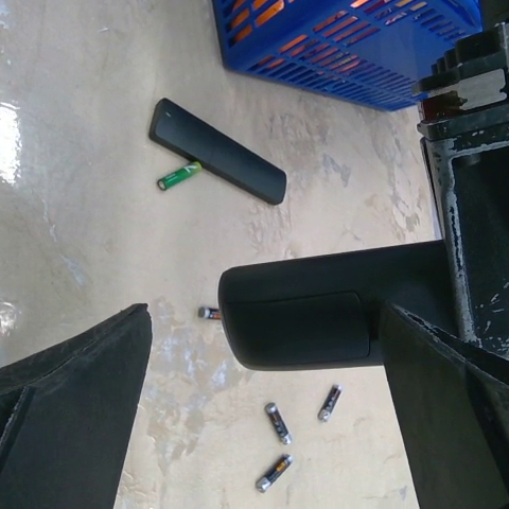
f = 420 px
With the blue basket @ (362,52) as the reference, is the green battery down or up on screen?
down

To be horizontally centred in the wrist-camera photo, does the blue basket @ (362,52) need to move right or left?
left

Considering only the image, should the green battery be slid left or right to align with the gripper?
right

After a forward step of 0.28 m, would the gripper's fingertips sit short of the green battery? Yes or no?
No.

